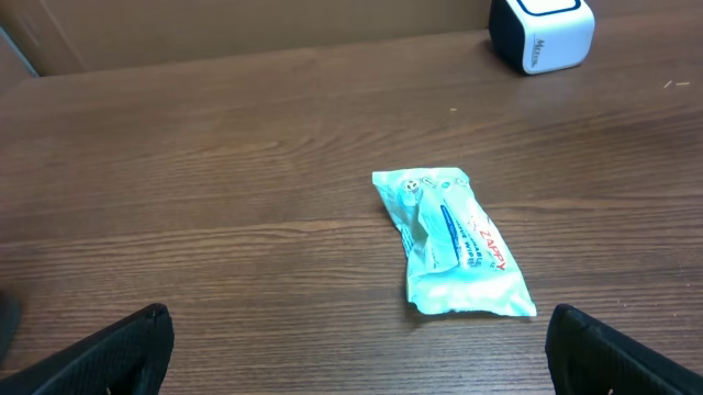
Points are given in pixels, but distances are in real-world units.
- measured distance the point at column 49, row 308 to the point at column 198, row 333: 12.8 centimetres
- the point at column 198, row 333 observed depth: 24.5 centimetres
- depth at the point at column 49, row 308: 27.0 centimetres
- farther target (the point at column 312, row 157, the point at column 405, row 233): The point at column 312, row 157
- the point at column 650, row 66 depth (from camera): 43.4 centimetres
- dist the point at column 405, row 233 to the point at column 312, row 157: 13.9 centimetres
